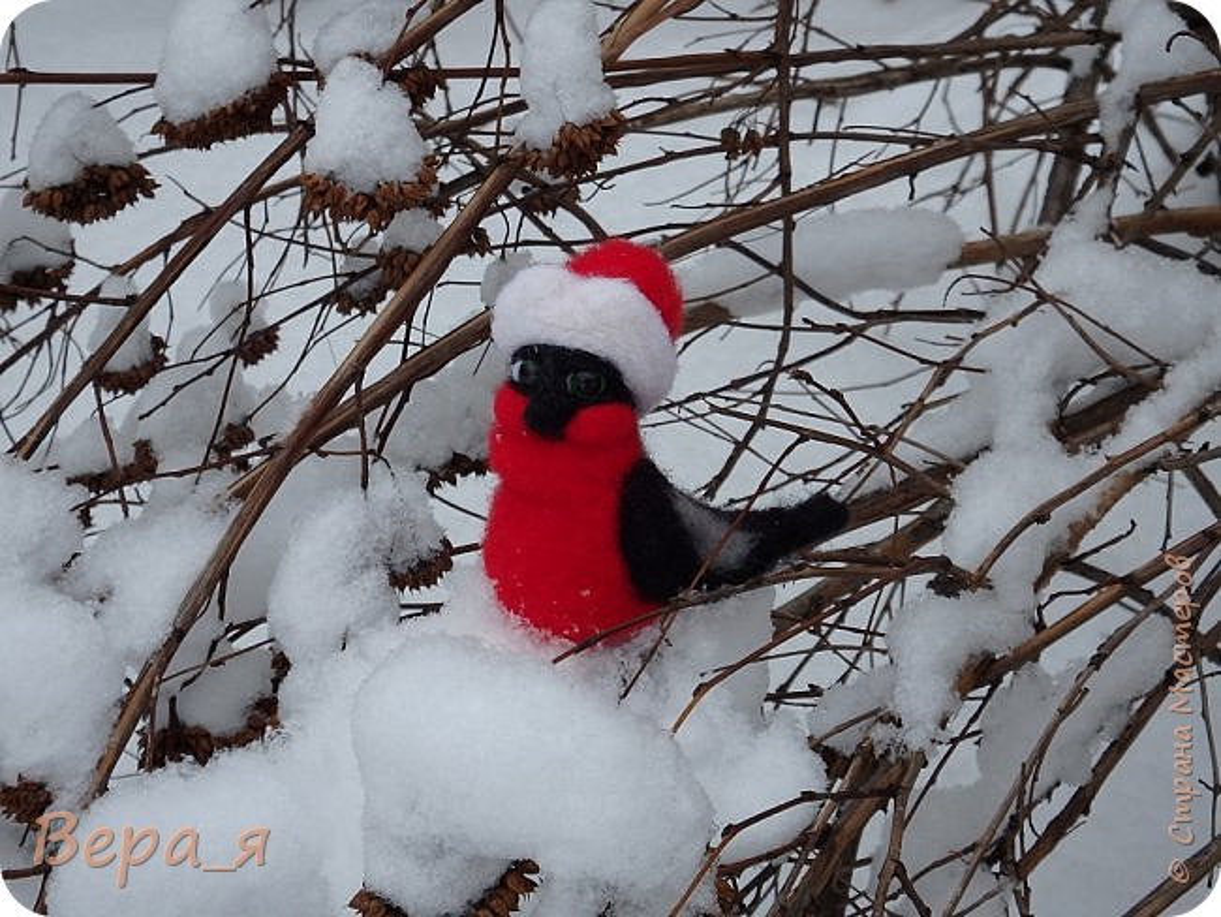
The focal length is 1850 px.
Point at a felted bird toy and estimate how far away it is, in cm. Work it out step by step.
Location: (596, 457)
Endpoints: (558, 265), (645, 622)
Size in pixels = √((645 - 558)² + (622 - 265)²) = 367 px
Real size ≈ 9.9 cm
Depth = focal length · real size / size in pixels = 1850 · 9.9 / 367 = 49.9 cm
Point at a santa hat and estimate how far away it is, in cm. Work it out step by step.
Location: (600, 312)
Endpoints: (500, 290), (679, 333)
Size in pixels = √((679 - 500)² + (333 - 290)²) = 184 px
Real size ≈ 4.9 cm
Depth = focal length · real size / size in pixels = 1850 · 4.9 / 184 = 49.3 cm
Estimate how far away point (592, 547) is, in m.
0.50
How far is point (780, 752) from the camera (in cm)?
50.0
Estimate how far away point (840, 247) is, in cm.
66.4
